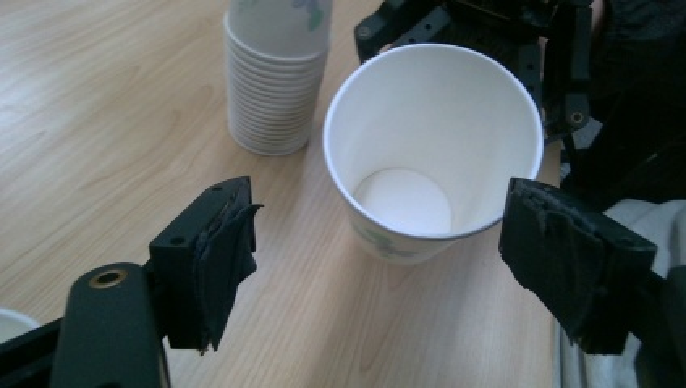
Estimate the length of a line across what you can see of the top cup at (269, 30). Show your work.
Physical span ≈ 6.3 cm
Endpoints: (228, 30), (329, 30)
Span in pixels = 329 − 228 = 101 px
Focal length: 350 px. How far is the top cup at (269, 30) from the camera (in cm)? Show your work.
Distance from the camera = focal length × physical span ÷ span in pixels = 350 × 6.3 ÷ 101 = 21.8 cm
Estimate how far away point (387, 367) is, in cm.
22.2
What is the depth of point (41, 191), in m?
0.23
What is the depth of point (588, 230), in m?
0.07
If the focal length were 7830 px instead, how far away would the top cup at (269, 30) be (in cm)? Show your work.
Distance from the camera = focal length × physical span ÷ span in pixels = 7830 × 6.3 ÷ 101 = 488.4 cm
